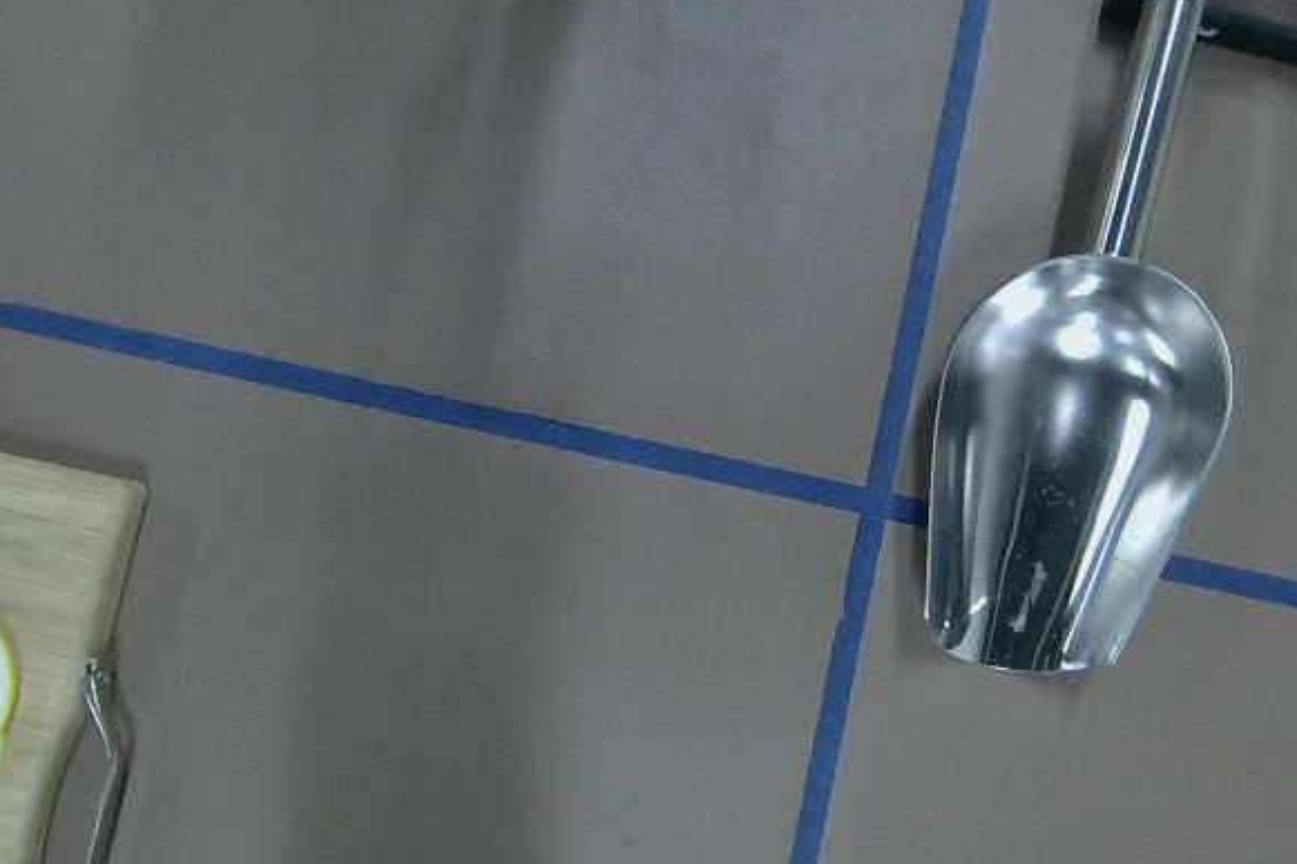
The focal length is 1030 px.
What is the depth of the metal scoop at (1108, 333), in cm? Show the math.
Real size ≈ 8.3 cm
Edge pixels: (1003, 285), (1233, 390)
Size in pixels = √((1233 − 1003)² + (390 − 285)²) = 253 px
Depth = focal length × real size ÷ size in pixels = 1030 × 8.3 ÷ 253 = 33.8 cm
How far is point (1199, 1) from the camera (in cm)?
34.7
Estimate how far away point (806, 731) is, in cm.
37.6
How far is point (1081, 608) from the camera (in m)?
0.354
